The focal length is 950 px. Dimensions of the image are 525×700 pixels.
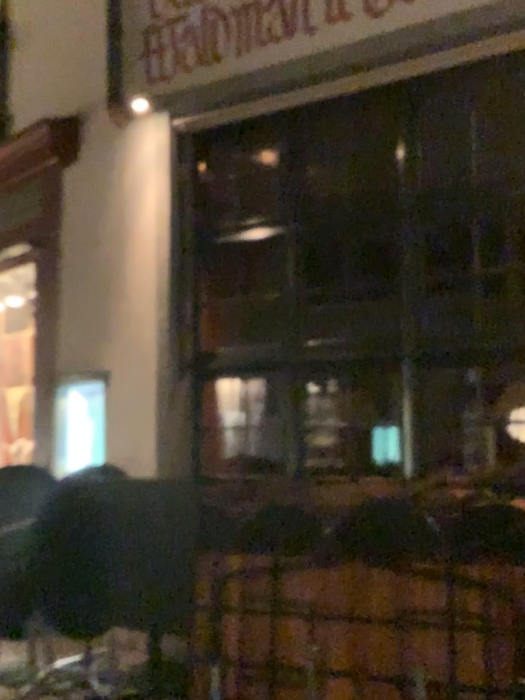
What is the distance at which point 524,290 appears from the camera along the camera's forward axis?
495cm

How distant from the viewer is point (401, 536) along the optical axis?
417 cm

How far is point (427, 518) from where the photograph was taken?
4195 millimetres

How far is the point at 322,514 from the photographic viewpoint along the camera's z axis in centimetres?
468

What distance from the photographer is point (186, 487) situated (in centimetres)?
492

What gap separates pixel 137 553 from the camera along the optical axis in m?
5.03

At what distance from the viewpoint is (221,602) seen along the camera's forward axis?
454cm
